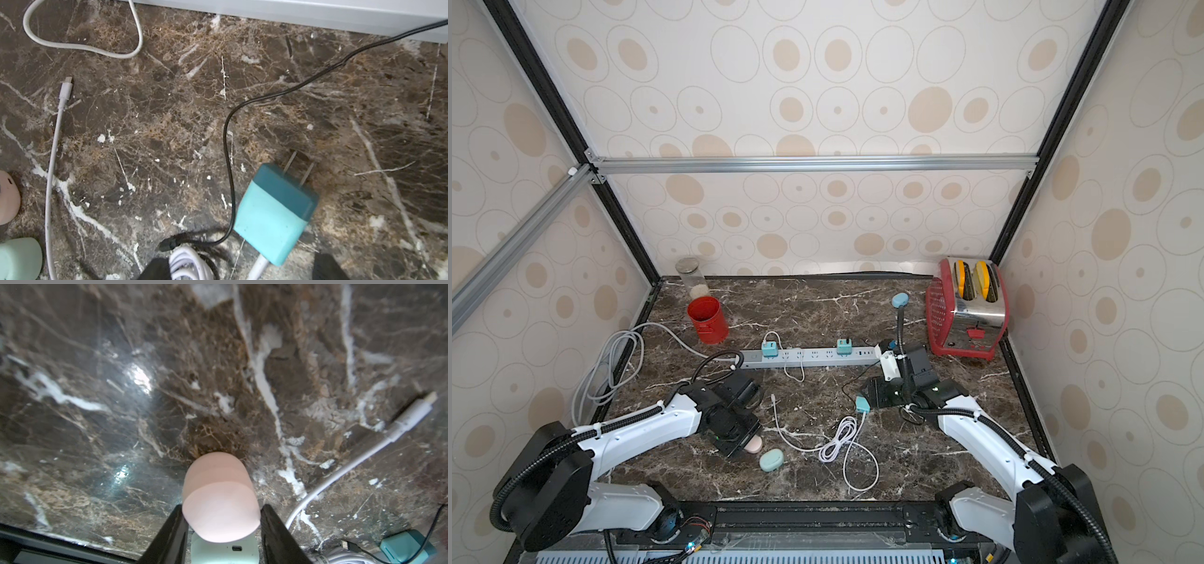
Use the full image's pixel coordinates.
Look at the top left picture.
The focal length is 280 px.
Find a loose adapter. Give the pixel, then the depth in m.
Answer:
[279,210], 0.168 m

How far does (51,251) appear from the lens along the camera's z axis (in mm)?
286

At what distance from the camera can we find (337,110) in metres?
0.18

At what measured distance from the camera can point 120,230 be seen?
253mm

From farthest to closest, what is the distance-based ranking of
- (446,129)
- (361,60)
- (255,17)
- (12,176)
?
(12,176), (255,17), (361,60), (446,129)

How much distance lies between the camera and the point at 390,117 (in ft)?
0.56

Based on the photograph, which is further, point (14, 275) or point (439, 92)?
point (14, 275)

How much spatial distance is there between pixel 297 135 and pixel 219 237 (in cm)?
9.1

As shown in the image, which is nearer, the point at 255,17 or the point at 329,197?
the point at 329,197

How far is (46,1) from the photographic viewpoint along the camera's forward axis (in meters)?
0.33

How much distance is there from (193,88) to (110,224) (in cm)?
13.4

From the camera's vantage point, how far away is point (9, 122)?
33.4 cm

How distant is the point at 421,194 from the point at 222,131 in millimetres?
137

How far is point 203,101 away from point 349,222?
13.4 centimetres

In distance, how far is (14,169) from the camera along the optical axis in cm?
32.1

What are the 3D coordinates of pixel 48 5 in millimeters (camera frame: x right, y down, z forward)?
(-205, -148, 326)

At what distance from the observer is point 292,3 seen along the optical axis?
0.17 metres

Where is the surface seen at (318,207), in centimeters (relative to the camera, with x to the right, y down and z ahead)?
(6.3, 4.1, 18.4)
